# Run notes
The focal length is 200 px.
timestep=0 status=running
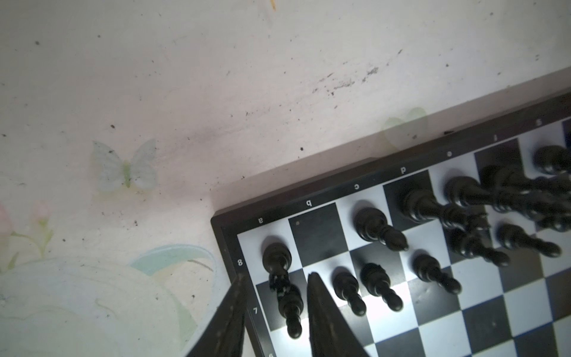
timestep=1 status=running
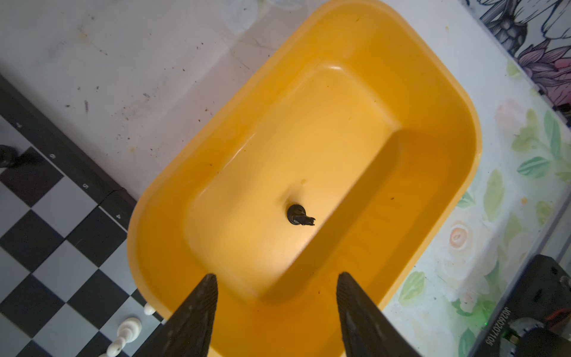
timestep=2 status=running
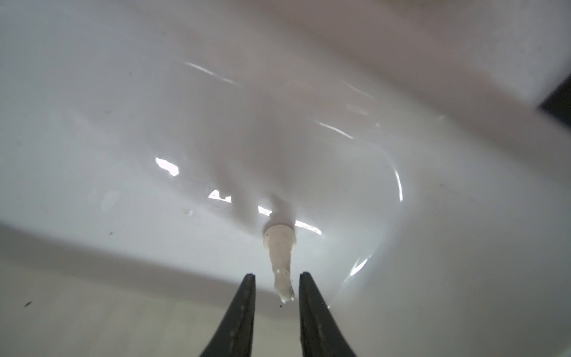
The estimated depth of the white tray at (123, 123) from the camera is 8 cm.
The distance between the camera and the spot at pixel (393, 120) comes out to 9 cm.
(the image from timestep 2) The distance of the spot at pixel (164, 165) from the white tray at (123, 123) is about 2 cm.
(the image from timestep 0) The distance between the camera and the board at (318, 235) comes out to 13 cm.
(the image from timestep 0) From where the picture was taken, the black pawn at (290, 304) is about 13 cm away.
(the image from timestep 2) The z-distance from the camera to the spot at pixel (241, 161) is 9 cm.
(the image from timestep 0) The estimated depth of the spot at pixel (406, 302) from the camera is 13 cm.
